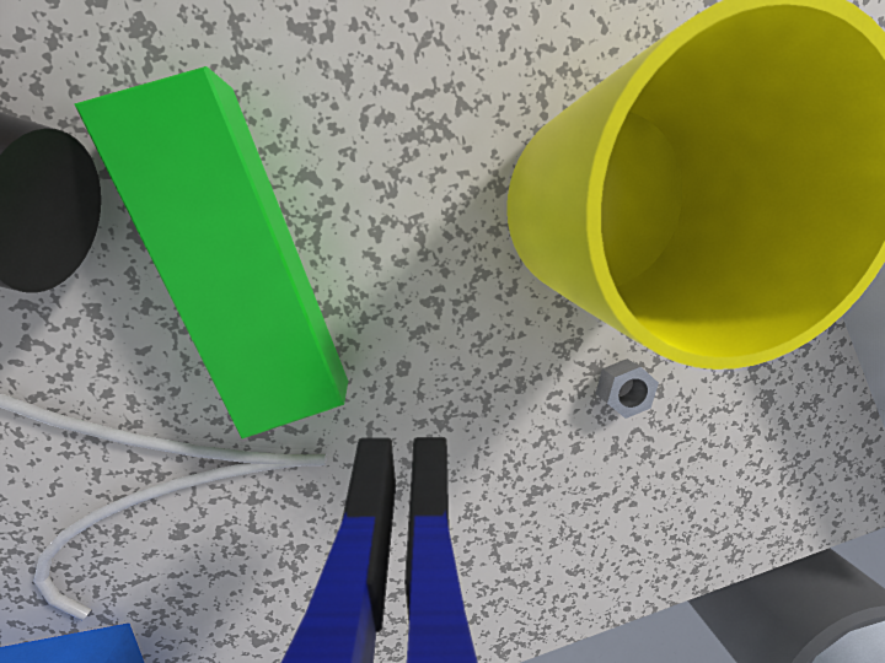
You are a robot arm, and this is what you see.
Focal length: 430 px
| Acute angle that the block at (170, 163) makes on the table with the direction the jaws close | 74° |
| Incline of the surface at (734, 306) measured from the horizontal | 87° |
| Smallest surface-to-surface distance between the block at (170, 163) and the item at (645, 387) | 4.0 in |
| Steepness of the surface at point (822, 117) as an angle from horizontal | 87° |
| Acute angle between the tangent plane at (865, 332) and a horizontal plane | 90° |
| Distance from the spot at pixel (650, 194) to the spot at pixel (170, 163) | 6.1 in |
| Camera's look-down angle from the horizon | 73° |
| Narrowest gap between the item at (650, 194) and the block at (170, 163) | 2.8 in |
